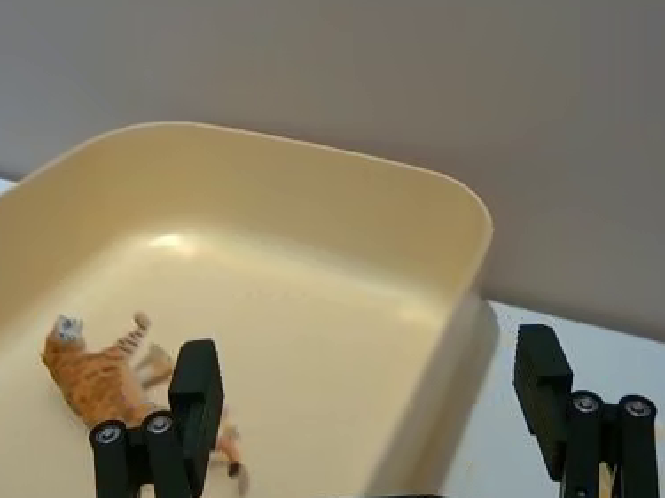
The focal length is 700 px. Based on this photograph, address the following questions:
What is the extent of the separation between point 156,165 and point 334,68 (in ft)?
0.44

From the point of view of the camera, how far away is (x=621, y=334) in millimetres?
369

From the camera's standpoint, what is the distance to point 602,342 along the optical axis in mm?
365

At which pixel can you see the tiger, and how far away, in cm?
[103, 381], 33.3 cm

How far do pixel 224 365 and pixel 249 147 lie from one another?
0.393 ft

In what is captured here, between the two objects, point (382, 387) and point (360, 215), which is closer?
point (382, 387)

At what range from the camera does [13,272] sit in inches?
14.85

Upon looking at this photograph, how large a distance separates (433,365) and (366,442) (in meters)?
0.07

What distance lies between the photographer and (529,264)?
0.38m

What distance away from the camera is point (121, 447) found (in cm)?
14.9

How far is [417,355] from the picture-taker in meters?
0.36

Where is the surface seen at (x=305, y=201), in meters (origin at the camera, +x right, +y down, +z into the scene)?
(-0.015, -0.027, 0.394)

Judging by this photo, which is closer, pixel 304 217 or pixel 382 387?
pixel 382 387

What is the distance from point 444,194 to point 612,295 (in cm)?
10.6

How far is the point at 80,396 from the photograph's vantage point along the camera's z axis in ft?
1.09

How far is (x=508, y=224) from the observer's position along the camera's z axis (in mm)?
366

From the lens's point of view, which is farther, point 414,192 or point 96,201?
point 96,201

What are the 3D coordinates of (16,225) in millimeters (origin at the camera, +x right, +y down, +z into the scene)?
(-167, -13, 372)
